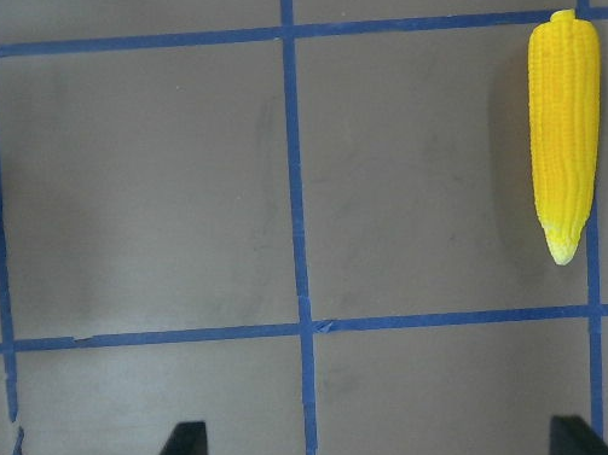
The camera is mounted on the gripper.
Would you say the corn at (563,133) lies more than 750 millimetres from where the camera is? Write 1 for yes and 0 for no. 0
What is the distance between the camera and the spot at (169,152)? 456 millimetres from the camera.
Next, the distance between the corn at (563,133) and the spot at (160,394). Just about 376 millimetres.
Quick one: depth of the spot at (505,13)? 436 millimetres or so.
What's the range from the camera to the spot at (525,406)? 455 millimetres or so.
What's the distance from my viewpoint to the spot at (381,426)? The camera is 462 millimetres from the spot at (381,426).
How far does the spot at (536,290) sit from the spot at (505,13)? ~223 millimetres
